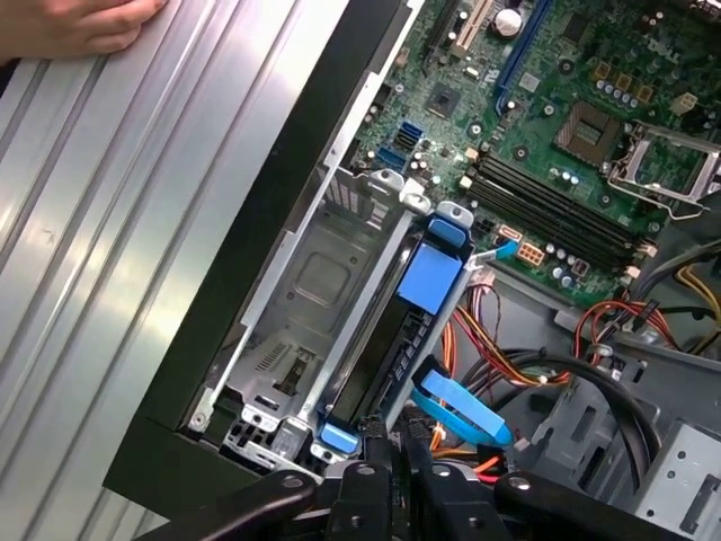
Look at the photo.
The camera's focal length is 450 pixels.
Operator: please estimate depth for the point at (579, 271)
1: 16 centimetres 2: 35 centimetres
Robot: 2
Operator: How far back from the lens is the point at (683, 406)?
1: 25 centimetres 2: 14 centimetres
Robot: 1
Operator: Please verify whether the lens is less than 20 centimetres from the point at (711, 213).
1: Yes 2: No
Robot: 2
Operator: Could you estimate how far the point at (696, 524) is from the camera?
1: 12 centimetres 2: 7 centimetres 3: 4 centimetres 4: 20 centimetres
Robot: 4
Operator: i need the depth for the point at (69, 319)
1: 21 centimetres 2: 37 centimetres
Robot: 2
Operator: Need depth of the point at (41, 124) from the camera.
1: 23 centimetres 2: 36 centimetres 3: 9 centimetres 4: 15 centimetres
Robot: 2
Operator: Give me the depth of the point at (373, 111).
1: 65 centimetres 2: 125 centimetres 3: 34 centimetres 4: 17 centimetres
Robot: 3
